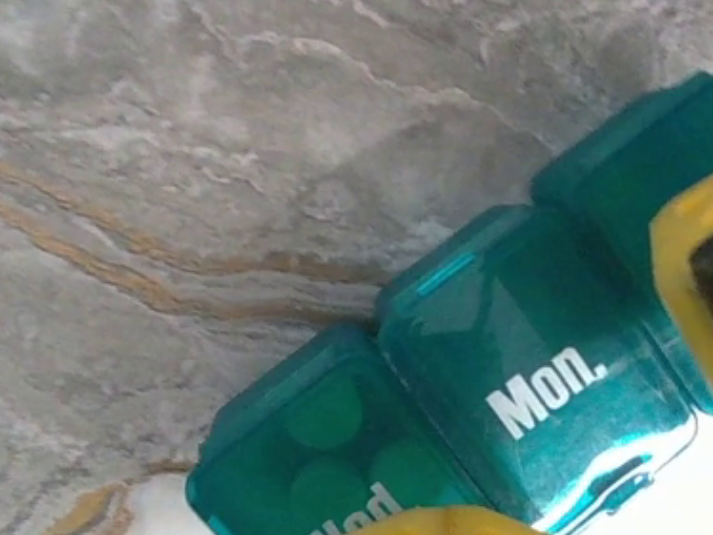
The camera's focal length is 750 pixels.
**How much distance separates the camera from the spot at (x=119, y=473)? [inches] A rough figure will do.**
Close to 4 in.

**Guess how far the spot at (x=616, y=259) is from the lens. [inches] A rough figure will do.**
It's 4 in away.

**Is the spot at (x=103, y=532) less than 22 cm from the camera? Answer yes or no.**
Yes

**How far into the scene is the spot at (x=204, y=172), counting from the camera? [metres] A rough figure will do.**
Maybe 0.11 m.

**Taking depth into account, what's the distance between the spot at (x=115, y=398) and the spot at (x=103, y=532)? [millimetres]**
Roughly 20 mm.

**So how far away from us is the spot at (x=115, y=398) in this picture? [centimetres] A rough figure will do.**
It's 11 cm away.

